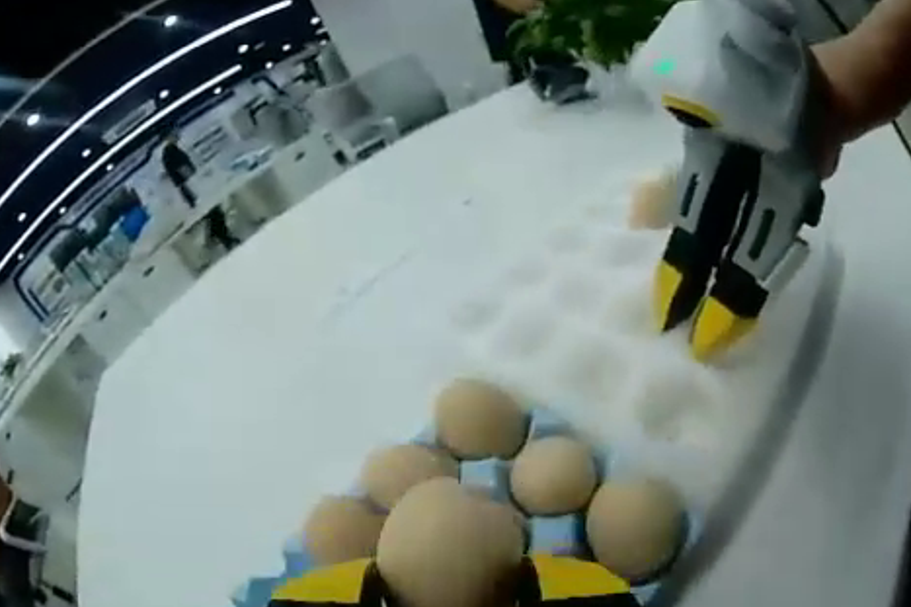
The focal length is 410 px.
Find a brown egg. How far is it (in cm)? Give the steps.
Position in the image: (480, 422)
Opposite edges: (435, 419), (527, 419)
Apparent size = 527 - 435 = 92 px
Physical size ≈ 4.6 cm
Depth = focal length * physical size / apparent size = 410 * 4.6 / 92 = 20.5 cm
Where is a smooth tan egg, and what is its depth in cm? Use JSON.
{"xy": [636, 520], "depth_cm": 13.6}
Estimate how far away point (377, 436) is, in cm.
24.3
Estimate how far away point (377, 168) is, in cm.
93.9
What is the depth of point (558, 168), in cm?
52.5
